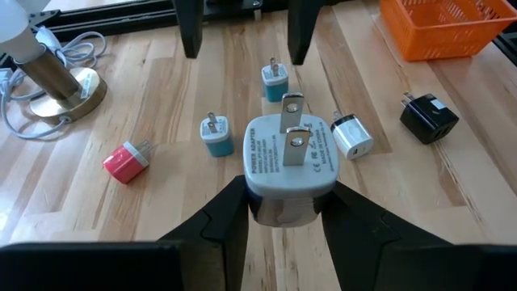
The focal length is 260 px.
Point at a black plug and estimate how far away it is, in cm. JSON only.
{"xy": [429, 117], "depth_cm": 25.2}
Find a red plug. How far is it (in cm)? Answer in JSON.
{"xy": [126, 158], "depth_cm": 27.1}
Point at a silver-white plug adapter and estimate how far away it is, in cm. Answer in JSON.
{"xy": [288, 158], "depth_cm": 7.5}
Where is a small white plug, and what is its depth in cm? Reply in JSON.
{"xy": [352, 135], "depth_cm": 25.3}
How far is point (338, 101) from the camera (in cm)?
32.0
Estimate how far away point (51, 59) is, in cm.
32.8
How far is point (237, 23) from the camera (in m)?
0.45
